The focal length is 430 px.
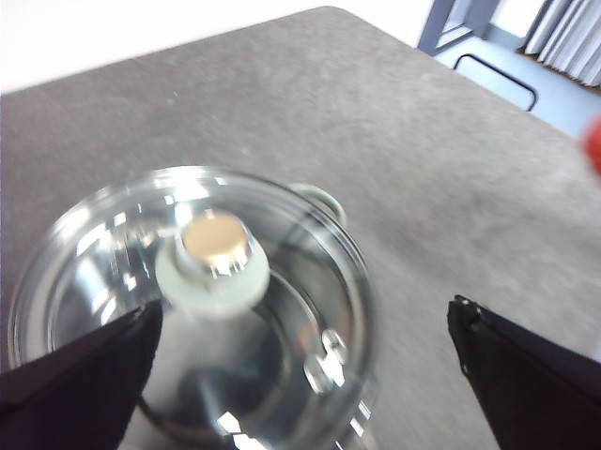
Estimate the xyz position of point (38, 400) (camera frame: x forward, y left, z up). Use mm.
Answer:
(78, 50, -32)

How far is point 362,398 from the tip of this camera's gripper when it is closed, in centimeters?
18.3

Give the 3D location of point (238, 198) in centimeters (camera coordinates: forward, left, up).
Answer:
(38.1, 6.2, 2.5)

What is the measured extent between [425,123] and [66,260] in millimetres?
621

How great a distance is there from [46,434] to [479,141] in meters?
0.770

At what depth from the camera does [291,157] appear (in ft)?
2.062

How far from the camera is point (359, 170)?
0.635 m

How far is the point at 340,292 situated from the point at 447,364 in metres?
0.177

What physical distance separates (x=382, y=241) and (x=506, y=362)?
0.450 meters

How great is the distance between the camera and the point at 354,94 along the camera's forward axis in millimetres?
777

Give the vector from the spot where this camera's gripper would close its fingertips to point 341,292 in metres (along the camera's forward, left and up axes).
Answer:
(0.219, -0.028, -0.028)

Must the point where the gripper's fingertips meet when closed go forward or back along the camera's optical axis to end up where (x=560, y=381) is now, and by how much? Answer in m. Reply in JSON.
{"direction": "back", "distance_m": 0.048}

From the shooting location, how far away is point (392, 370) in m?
0.434

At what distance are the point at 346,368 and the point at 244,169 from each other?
1.197 feet

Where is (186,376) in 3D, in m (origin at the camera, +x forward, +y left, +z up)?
(0.373, 0.105, -0.132)

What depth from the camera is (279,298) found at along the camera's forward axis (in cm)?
41.4

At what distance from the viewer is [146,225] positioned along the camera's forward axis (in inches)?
13.87

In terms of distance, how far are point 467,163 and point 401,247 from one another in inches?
9.35

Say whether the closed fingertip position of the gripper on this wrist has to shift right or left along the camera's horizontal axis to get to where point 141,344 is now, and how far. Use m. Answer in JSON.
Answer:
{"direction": "left", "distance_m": 0.044}

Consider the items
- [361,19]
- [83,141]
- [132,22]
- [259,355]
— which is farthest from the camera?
[361,19]

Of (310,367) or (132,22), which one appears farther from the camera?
(132,22)

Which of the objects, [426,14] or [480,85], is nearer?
[480,85]

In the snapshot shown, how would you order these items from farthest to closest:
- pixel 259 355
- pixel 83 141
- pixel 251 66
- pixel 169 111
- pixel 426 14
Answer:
1. pixel 426 14
2. pixel 251 66
3. pixel 169 111
4. pixel 83 141
5. pixel 259 355

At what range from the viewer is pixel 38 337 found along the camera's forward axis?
0.874ft

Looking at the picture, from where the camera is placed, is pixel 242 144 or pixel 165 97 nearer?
pixel 242 144

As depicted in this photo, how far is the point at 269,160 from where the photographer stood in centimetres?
61.5

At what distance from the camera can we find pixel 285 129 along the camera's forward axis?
2.196ft
